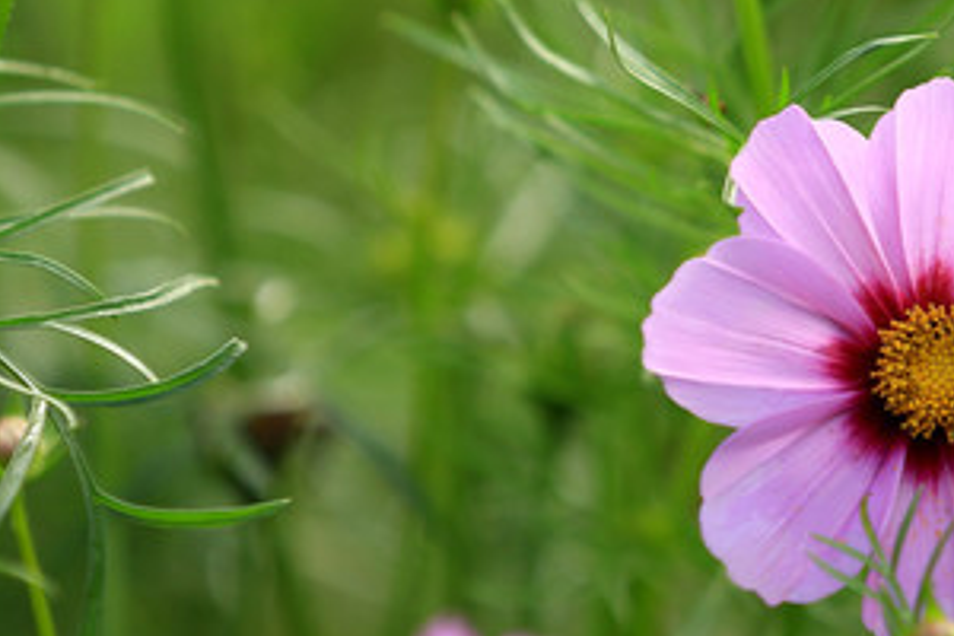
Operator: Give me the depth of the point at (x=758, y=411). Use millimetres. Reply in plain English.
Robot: 362 mm.
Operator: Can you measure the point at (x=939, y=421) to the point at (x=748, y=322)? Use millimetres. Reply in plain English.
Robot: 31 mm or so.
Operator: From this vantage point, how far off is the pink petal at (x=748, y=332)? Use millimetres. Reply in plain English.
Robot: Maybe 358 mm.
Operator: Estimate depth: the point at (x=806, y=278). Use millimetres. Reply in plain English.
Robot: I'd estimate 361 mm.
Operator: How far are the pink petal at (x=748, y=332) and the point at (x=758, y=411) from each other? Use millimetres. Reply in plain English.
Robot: It's about 11 mm.
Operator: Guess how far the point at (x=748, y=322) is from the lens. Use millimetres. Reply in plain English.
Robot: The depth is 358 mm.
